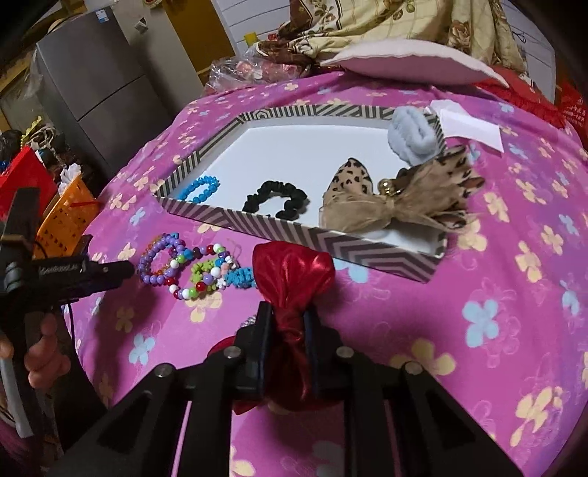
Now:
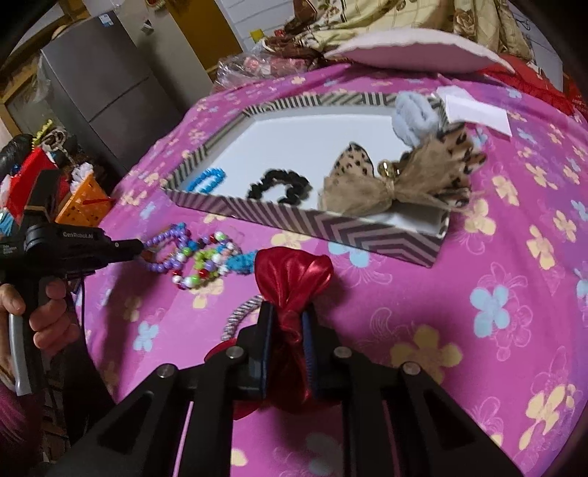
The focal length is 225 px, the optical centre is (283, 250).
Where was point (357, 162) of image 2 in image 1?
[356, 178]
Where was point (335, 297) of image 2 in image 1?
[336, 311]
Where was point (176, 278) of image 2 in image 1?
[172, 287]
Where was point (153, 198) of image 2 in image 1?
[143, 203]
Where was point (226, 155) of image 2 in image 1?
[220, 162]
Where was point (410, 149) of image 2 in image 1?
[407, 165]
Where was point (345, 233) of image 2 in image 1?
[346, 251]
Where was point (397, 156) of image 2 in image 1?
[394, 173]
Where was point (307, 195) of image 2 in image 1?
[305, 209]
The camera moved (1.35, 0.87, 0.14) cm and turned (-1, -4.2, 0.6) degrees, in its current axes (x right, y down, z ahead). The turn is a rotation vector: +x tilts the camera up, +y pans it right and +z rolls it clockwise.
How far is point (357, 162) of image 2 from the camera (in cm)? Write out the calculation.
Match in image 1: (356, 178)
Lens distortion: too large to triangulate
Depth by eye ≈ 17.7 cm
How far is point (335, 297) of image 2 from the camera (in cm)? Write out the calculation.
Match in image 1: (336, 311)
Lens distortion: small
With the camera's turn undone = (336, 311) rotated by (1, 4.2, -0.6) degrees = (354, 307)
Disparity in x = 354 - 335 = 19 px
Pixels from centre = 354 - 283 = 71 px
Depth = (focal length * move right - pixels from centre * move ahead) / disparity = (225 * 1.35 - 71 * 0.14) / 19 = (303.75 - 9.94) / 19 = 293.81 / 19 = 15.5 cm
